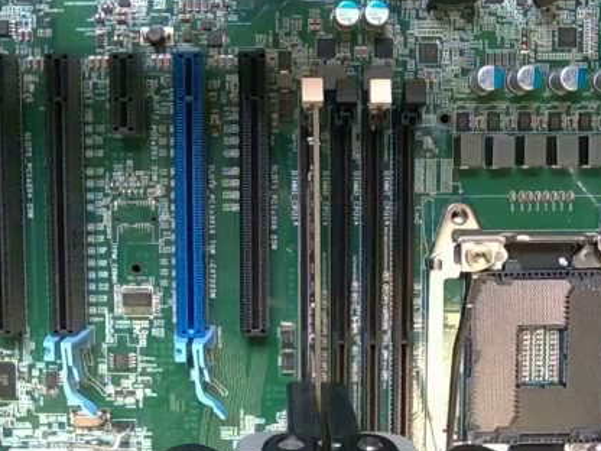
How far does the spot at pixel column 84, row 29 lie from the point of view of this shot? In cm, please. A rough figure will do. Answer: I'd estimate 18 centimeters.
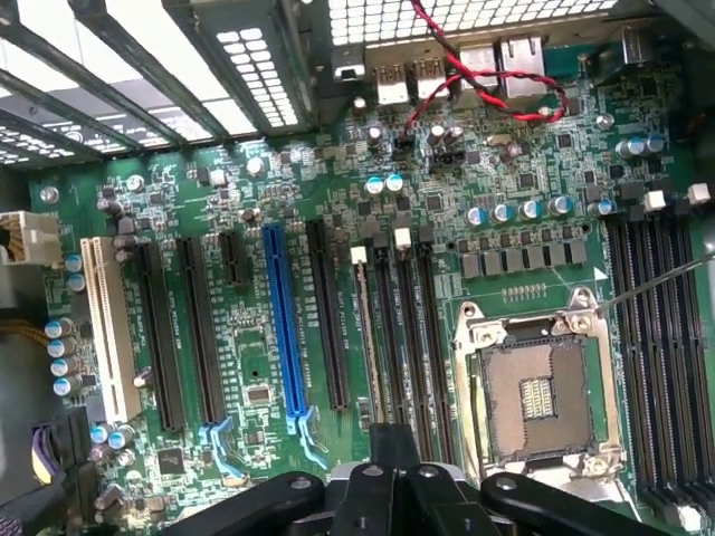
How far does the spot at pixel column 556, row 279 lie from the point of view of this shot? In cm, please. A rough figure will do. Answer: I'd estimate 21 centimeters.
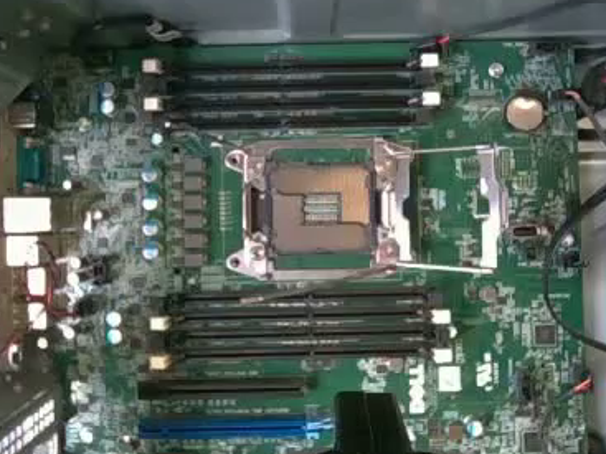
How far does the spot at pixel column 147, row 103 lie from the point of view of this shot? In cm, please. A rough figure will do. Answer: I'd estimate 34 centimeters.
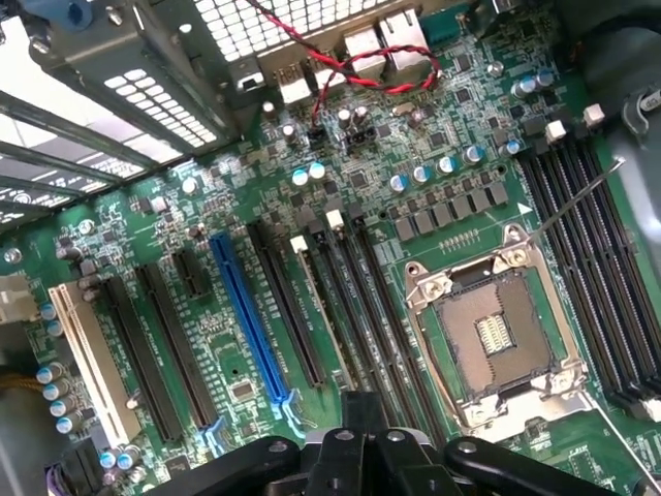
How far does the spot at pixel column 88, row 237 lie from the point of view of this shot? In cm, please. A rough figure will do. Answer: I'd estimate 21 centimeters.
